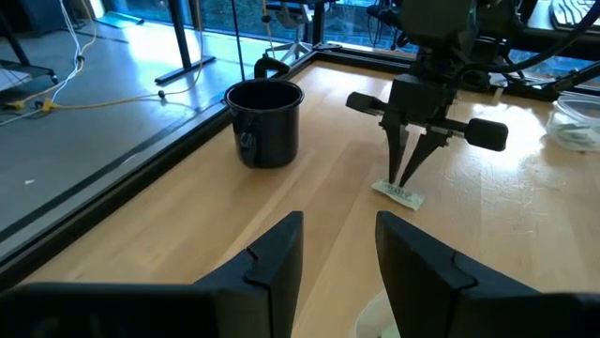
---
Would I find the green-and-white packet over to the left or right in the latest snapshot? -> Right.
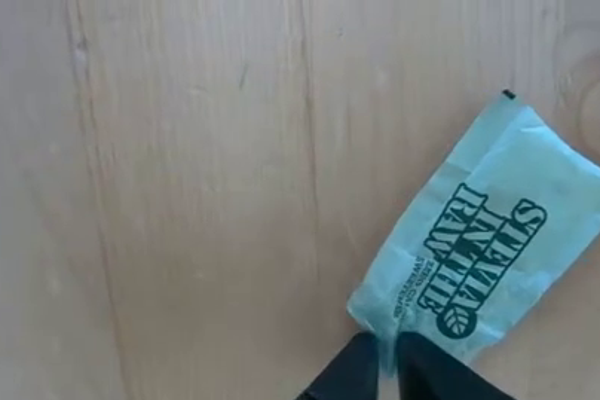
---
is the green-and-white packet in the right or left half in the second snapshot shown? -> Right.
